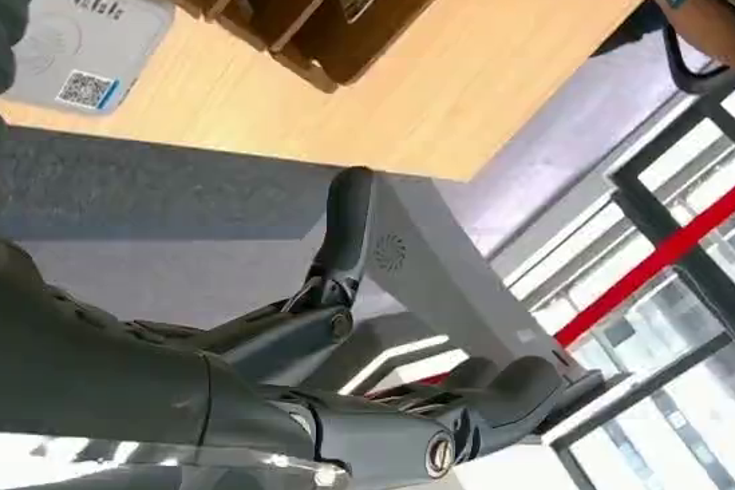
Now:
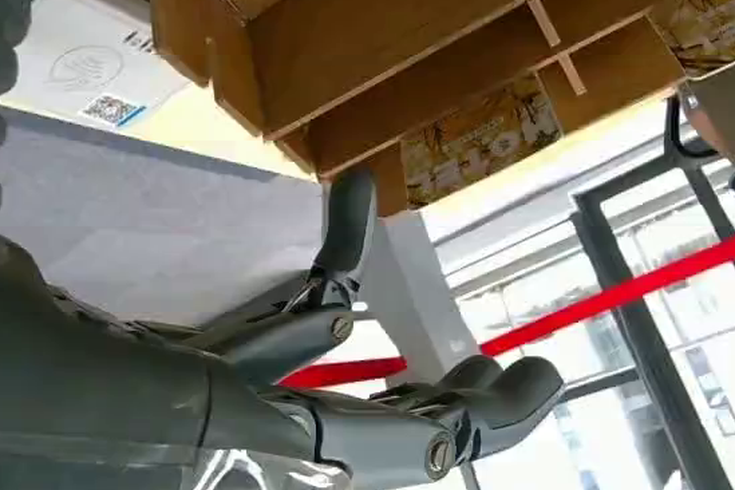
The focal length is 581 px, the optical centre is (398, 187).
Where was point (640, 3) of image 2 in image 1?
out of view
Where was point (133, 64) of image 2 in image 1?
[89, 30]
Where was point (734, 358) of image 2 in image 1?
out of view
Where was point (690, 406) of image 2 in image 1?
out of view
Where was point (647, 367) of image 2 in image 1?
out of view
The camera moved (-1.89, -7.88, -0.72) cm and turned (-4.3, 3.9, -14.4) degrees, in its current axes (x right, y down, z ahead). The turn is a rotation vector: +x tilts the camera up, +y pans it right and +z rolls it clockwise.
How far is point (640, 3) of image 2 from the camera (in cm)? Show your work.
Match in image 1: out of view, so can't triangulate
Depth by eye ≈ 19.0 cm
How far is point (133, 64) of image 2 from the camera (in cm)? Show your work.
Match in image 1: (89, 30)
Lens distortion: small
Without the rotation = (89, 30) rotated by (4.3, -3.9, 14.4) degrees = (85, -107)
Shift in y = -107 - 64 = -171 px
Pixels from centre = -107 - 187 = -294 px
Depth = (focal length · move down - pixels from centre · move ahead) / shift = (581 · (-7.88) - (-294) · (-0.72)) / (-171) = (-4578.28 - 211.68) / (-171) = -4789.96 / (-171) = 28.0 cm
